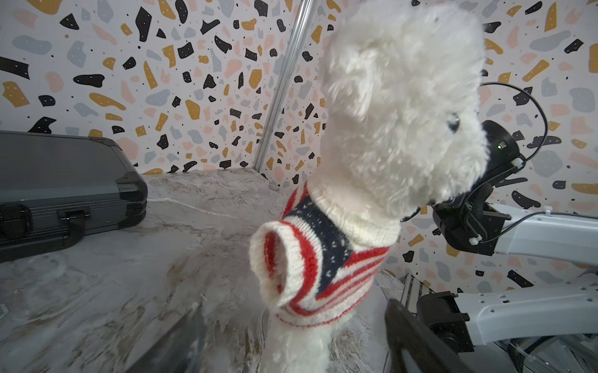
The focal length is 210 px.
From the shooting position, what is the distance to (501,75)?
56.6 centimetres

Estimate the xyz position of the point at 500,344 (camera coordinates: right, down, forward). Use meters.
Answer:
(0.571, 0.383, 0.582)

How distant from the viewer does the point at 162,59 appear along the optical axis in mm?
524

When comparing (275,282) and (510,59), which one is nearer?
(275,282)

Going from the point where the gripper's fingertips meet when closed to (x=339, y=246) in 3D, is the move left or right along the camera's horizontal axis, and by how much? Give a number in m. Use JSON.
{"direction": "right", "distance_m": 0.030}

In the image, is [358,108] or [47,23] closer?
[358,108]

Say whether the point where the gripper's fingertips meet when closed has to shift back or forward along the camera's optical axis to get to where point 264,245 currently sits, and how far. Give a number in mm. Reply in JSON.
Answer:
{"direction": "forward", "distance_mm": 41}

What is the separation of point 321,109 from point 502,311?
0.719 m

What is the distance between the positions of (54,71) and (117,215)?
0.291 meters

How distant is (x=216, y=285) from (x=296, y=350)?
284 millimetres

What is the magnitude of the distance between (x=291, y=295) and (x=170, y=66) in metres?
0.648

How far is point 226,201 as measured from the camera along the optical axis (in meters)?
0.641

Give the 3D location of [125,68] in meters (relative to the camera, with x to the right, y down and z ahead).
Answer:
(-0.388, -0.274, 0.481)

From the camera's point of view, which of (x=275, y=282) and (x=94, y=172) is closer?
(x=275, y=282)

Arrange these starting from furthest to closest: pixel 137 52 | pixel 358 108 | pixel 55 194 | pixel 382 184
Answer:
pixel 137 52 > pixel 55 194 > pixel 382 184 > pixel 358 108

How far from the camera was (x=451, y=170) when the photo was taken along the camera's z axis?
0.124 m

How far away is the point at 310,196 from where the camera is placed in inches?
6.21

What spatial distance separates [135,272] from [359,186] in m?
0.405

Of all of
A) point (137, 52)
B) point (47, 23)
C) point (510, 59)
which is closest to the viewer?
point (47, 23)

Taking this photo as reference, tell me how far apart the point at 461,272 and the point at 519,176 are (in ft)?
0.961

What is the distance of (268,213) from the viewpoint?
674mm

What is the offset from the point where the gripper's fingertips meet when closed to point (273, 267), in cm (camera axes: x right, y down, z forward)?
(-1.3, -0.9, 3.8)

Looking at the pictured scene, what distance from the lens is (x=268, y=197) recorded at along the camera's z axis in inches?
30.03

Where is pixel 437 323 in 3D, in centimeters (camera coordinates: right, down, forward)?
(24.1, 20.0, 35.5)

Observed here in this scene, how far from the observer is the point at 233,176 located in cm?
79.2

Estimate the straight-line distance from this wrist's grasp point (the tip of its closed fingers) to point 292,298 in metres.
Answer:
0.031

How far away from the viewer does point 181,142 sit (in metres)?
0.666
